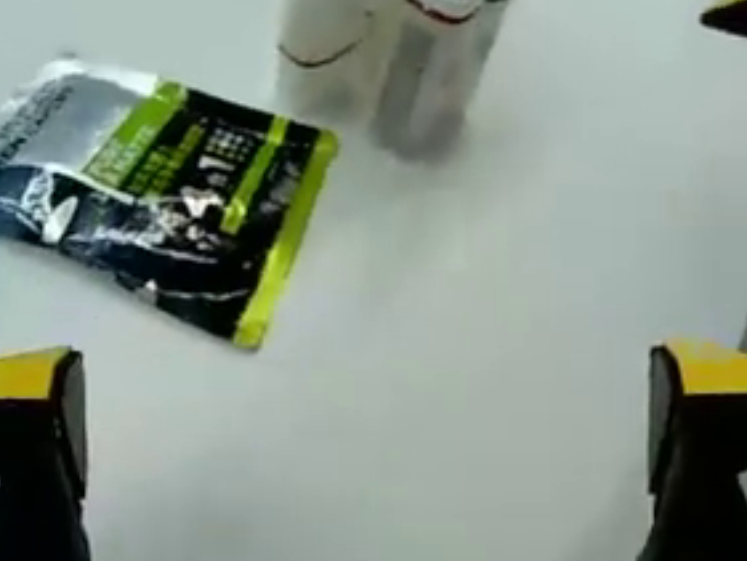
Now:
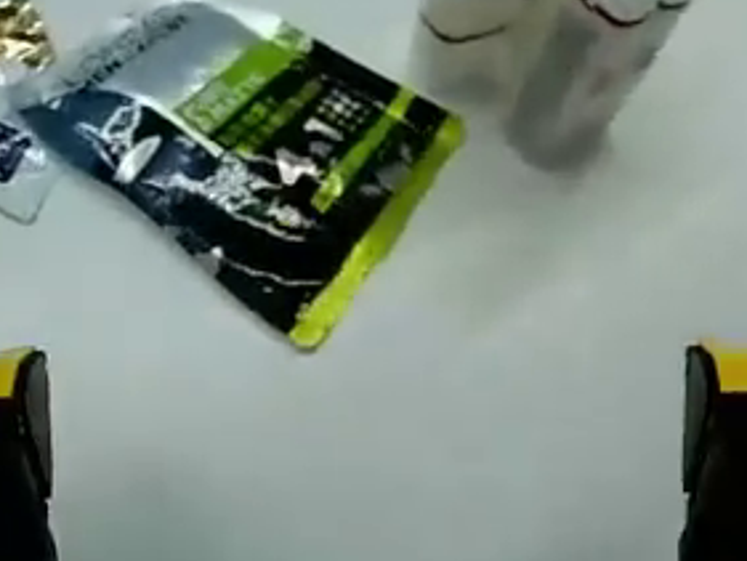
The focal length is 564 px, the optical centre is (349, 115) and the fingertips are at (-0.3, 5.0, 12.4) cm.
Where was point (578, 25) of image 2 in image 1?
[419, 30]
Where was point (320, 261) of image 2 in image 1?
[242, 274]
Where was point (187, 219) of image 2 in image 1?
[117, 263]
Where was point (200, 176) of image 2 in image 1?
[119, 224]
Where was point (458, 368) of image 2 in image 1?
[382, 339]
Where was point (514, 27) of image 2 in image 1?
[363, 44]
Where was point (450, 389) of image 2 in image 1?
[381, 358]
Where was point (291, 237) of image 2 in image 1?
[211, 260]
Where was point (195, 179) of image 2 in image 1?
[115, 227]
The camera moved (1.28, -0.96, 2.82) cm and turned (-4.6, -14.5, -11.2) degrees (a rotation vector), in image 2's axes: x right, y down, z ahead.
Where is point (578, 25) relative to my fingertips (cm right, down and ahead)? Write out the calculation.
Same point in image 1: (419, 30)
Lens distortion: too large to triangulate
Estimated depth ≈ 18.1 cm
Right of the camera ≈ 7.9 cm
Down from the camera ≈ -3.1 cm
Offset = (right, down, depth) - fingertips = (7.9, -3.1, 18.1) - (-0.3, 5.0, 12.4) = (8.2, -8.1, 5.7) cm
Between the fingers? no
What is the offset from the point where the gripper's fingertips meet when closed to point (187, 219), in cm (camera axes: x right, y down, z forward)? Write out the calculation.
Same point in image 1: (117, 263)
Lens distortion: too large to triangulate
Estimated depth ≈ 18.9 cm
Right of the camera ≈ -5.7 cm
Down from the camera ≈ 3.6 cm
Offset = (right, down, depth) - fingertips = (-5.7, 3.6, 18.9) - (-0.3, 5.0, 12.4) = (-5.4, -1.4, 6.5) cm
Between the fingers? no
